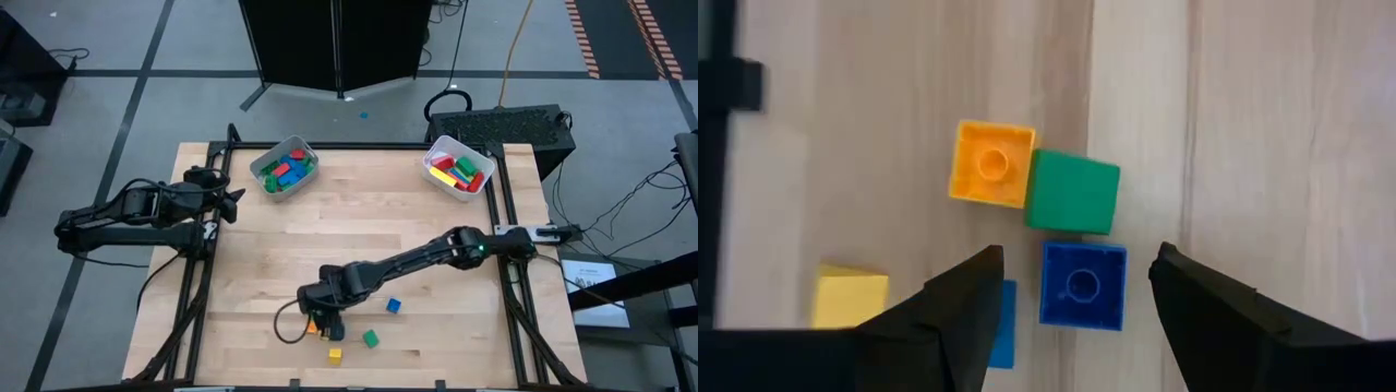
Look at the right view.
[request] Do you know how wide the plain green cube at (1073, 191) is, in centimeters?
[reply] 3.6
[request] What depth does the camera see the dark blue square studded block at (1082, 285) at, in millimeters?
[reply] 137
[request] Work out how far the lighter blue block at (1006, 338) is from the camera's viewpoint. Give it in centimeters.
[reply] 15.3
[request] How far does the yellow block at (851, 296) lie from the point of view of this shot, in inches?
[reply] 6.1
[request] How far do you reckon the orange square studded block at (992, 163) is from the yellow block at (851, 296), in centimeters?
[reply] 8.9
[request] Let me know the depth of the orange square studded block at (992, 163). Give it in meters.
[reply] 0.141
